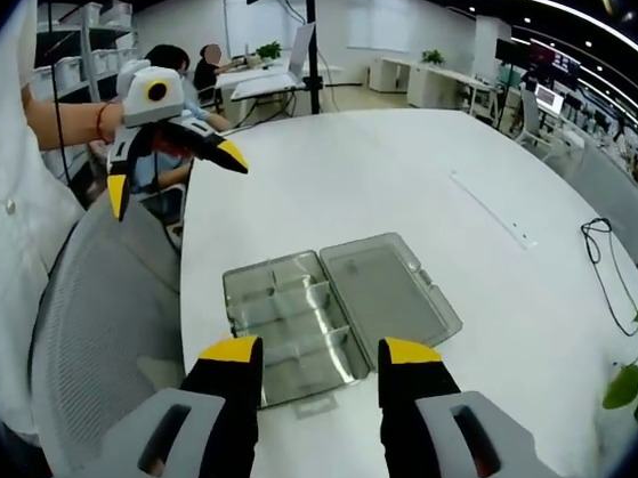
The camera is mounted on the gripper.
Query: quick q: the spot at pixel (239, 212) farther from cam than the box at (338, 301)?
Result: Yes.
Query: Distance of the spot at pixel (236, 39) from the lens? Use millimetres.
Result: The depth is 3186 millimetres.
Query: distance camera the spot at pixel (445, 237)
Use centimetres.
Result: Depth: 35.4 centimetres.
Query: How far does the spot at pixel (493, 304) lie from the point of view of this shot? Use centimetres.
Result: 26.5 centimetres.
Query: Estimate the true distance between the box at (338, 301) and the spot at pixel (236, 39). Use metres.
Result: Approximately 5.069 metres.
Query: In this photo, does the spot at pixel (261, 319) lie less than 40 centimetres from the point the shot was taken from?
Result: Yes.
